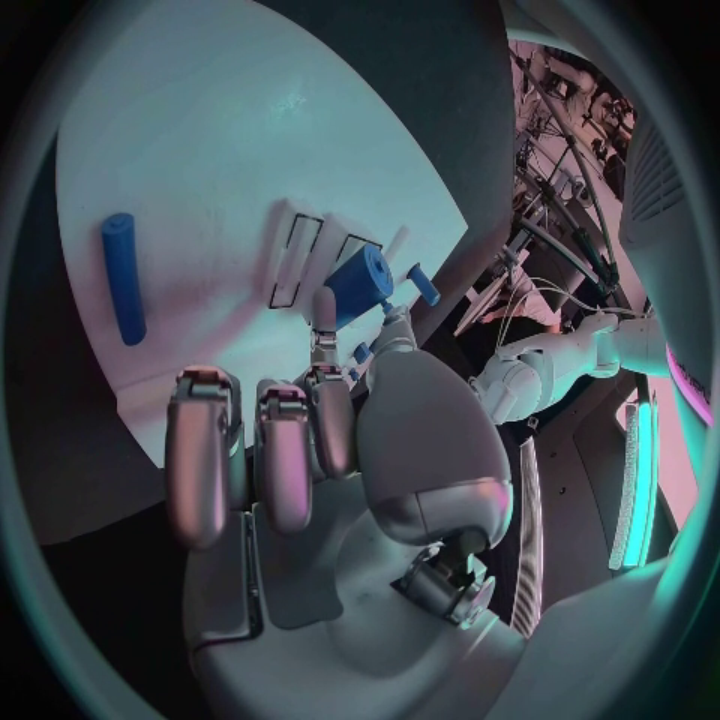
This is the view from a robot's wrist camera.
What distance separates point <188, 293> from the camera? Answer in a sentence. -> Looking through the camera, point <188, 293> is about 3.4 inches away.
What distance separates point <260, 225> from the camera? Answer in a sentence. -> Looking through the camera, point <260, 225> is about 3.6 inches away.
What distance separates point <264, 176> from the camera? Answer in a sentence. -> Looking through the camera, point <264, 176> is about 3.0 inches away.
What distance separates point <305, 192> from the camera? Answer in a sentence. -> Looking through the camera, point <305, 192> is about 3.7 inches away.
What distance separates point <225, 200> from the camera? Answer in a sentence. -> Looking through the camera, point <225, 200> is about 2.8 inches away.
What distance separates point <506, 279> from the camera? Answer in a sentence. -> Looking through the camera, point <506, 279> is about 48.0 inches away.
